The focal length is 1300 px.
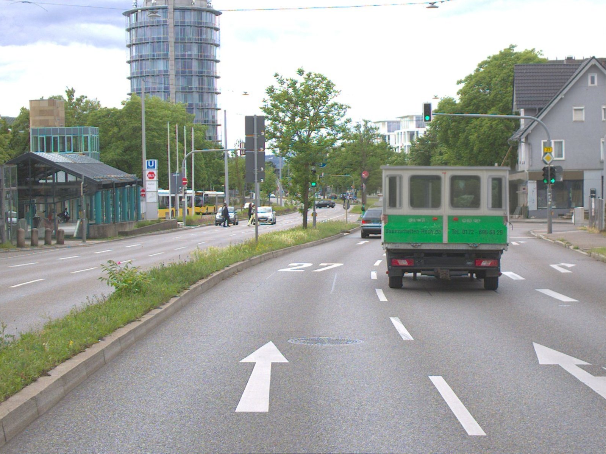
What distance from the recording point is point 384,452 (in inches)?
317

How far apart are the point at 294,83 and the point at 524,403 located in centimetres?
4745

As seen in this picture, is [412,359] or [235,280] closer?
[412,359]

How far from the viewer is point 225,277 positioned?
24.1m

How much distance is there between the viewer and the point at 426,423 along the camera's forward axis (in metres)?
9.08

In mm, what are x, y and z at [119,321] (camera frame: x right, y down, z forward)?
(-1988, 1016, 14092)

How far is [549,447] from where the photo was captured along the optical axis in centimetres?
834

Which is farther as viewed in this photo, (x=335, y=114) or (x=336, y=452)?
(x=335, y=114)

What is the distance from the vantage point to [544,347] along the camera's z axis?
14.0 m

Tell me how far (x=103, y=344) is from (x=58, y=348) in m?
1.08

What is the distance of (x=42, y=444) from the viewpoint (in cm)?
831

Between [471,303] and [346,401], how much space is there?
10.5m

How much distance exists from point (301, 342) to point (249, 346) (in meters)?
0.79

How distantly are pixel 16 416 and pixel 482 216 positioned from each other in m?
14.3

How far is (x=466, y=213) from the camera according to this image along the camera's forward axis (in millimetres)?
21950

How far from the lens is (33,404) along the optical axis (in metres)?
8.87

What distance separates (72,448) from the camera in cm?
811

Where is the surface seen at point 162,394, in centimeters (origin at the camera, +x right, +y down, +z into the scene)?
(-114, 135, 1051)

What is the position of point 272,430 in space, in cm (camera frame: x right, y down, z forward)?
(-20, 137, 880)

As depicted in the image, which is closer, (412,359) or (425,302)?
(412,359)

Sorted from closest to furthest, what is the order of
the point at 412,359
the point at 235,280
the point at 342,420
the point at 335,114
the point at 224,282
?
the point at 342,420 → the point at 412,359 → the point at 224,282 → the point at 235,280 → the point at 335,114

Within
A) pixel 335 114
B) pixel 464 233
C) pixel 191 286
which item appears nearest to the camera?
pixel 191 286

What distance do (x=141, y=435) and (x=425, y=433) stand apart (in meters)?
1.90
